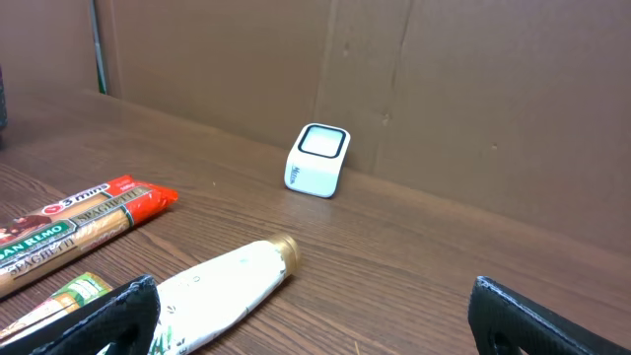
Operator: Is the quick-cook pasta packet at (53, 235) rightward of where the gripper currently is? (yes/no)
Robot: no
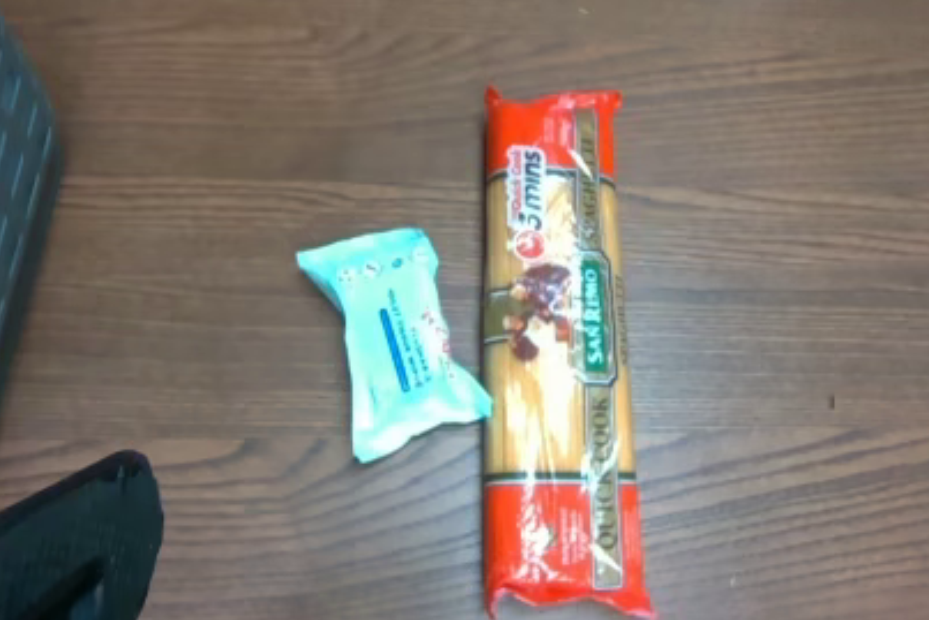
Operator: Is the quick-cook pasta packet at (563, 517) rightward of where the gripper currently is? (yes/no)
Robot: yes
